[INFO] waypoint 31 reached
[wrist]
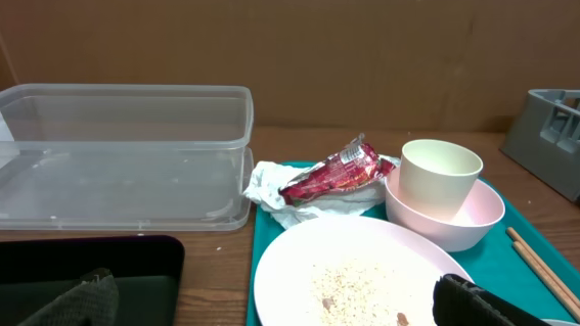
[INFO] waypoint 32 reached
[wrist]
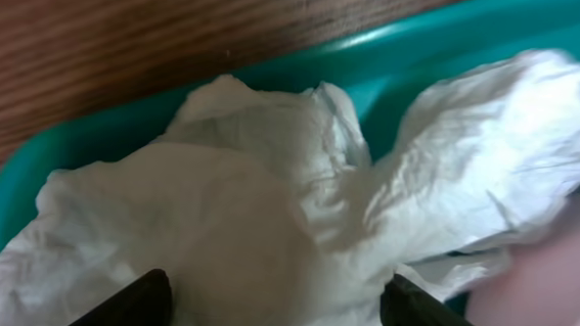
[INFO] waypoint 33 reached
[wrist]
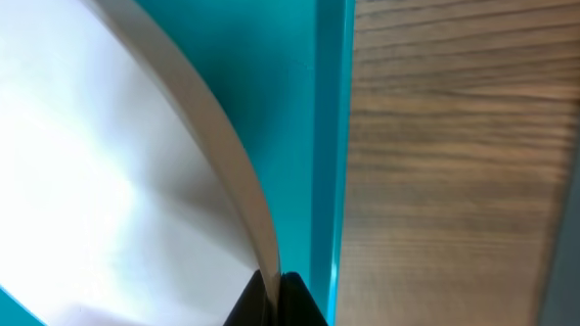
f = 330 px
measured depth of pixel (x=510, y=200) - 20.2 cm
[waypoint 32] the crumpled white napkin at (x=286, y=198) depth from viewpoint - 9.2 cm
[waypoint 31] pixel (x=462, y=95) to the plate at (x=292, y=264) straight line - 47.8 cm
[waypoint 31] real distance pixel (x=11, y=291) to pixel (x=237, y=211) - 21.5 cm
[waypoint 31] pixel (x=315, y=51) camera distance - 55.4 cm
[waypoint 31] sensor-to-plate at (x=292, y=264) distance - 31.0 cm
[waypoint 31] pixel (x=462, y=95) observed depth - 60.6 cm
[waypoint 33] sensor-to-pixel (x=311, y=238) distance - 20.6 cm
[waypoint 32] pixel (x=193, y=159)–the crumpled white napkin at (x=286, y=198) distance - 2.9 cm
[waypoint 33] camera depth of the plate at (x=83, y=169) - 11.9 cm
